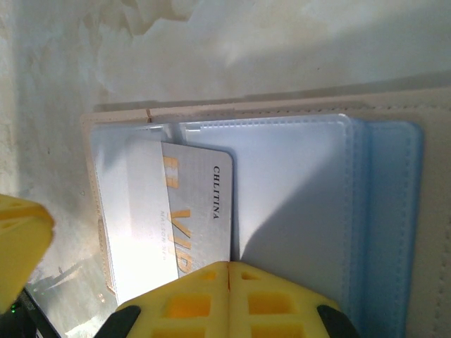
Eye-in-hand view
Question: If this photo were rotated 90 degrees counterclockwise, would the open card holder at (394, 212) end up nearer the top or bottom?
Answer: top

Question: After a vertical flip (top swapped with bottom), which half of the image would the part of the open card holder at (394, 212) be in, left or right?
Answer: right

